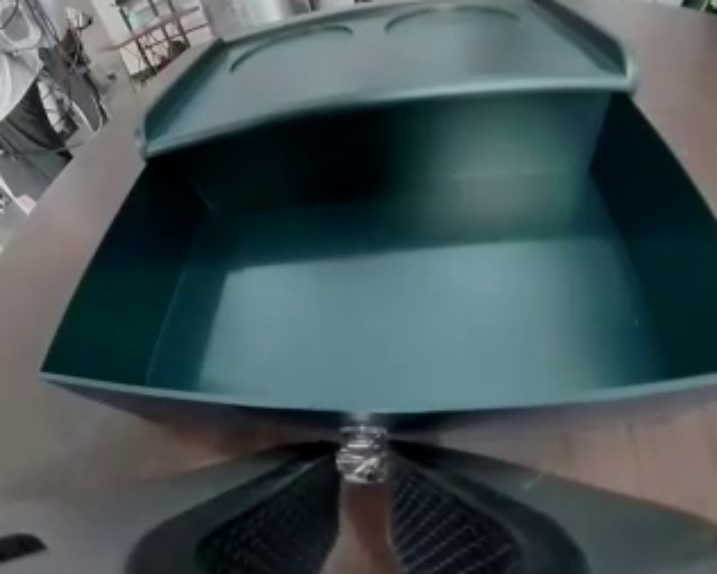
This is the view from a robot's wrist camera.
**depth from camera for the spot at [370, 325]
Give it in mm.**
about 152 millimetres

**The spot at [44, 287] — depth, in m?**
about 0.230 metres

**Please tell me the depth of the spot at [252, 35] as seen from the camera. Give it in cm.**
about 21.7 centimetres

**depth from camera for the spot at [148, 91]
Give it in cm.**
about 47.6 centimetres

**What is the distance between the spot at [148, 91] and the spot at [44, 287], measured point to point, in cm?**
about 41.8 centimetres

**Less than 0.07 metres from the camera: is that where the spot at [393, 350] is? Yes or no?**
no

